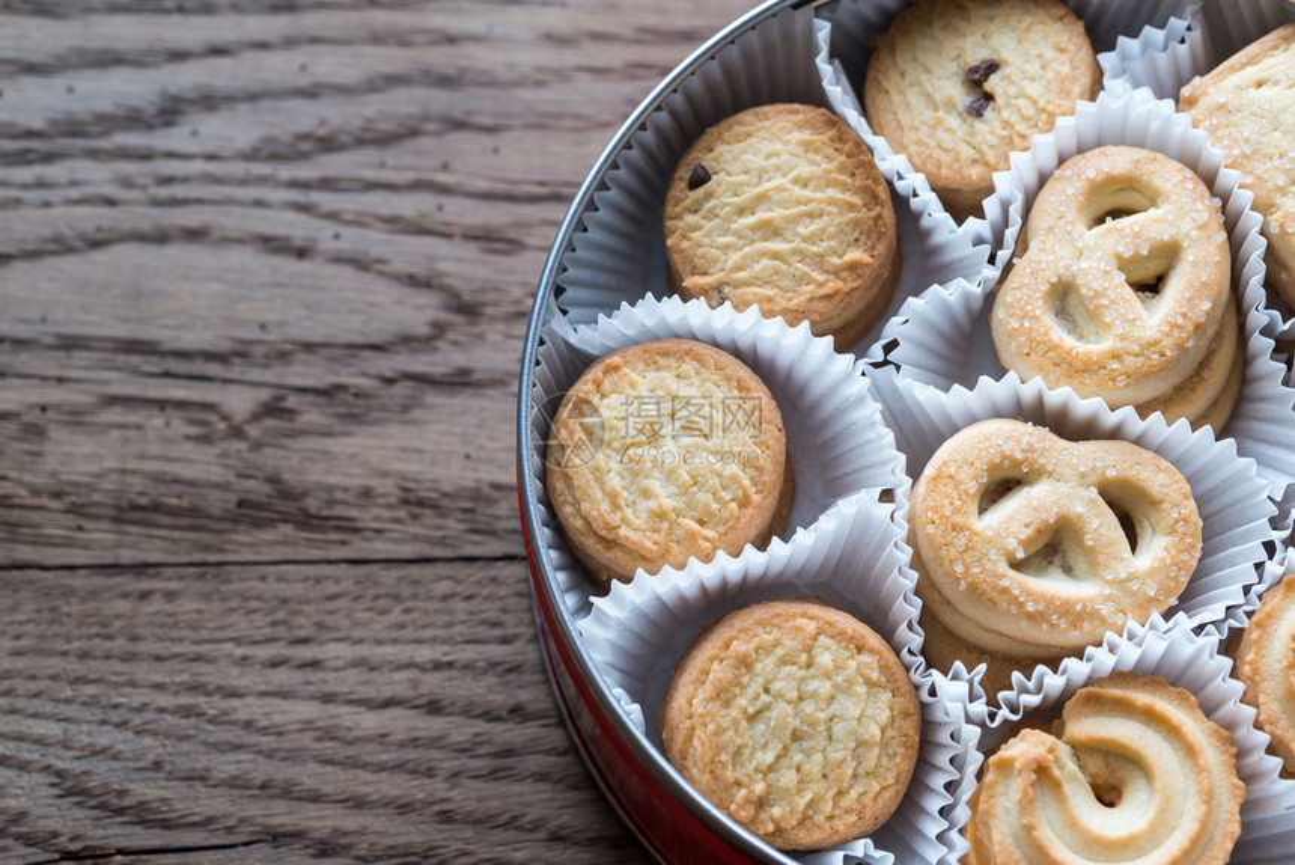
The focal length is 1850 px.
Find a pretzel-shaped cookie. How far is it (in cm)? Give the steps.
Position in the image: (1050, 537)
Edges: (911, 534), (1200, 540)
Apparent size = √((1200 - 911)² + (540 - 534)²) = 289 px
Actual size ≈ 4.9 cm
Depth = focal length · actual size / apparent size = 1850 · 4.9 / 289 = 31.4 cm
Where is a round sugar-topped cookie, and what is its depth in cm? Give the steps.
Position in the image: (795, 722)
Edges: (684, 656), (904, 791)
Apparent size = √((904 - 684)² + (791 - 656)²) = 258 px
Actual size ≈ 4.3 cm
Depth = focal length · actual size / apparent size = 1850 · 4.3 / 258 = 30.8 cm
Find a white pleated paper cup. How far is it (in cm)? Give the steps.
Position in the image: (1095, 419)
Edges: (875, 374), (1273, 540)
Apparent size = √((1273 - 875)² + (540 - 374)²) = 431 px
Actual size ≈ 7.5 cm
Depth = focal length · actual size / apparent size = 1850 · 7.5 / 431 = 32.2 cm
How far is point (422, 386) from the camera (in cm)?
38.2
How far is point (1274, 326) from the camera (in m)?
0.33
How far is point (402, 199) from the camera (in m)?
0.39
